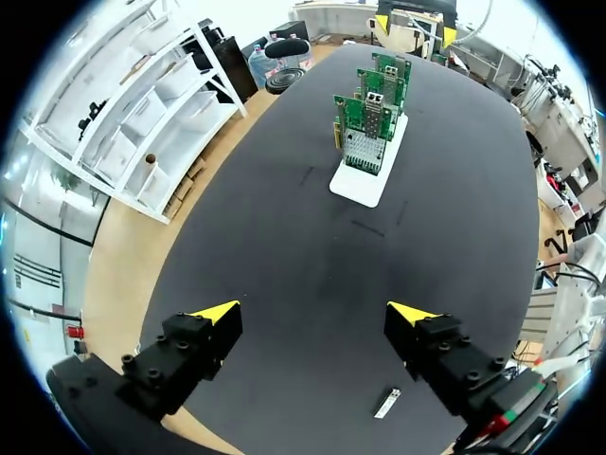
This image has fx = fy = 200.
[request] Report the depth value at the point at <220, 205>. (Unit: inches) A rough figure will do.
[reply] 13 in.
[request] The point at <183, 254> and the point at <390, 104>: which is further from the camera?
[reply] The point at <183, 254>.
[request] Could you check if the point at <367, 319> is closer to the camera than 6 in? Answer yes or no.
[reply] No.
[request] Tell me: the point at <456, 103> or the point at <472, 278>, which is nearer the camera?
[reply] The point at <472, 278>.
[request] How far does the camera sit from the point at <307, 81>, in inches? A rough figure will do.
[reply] 16 in.
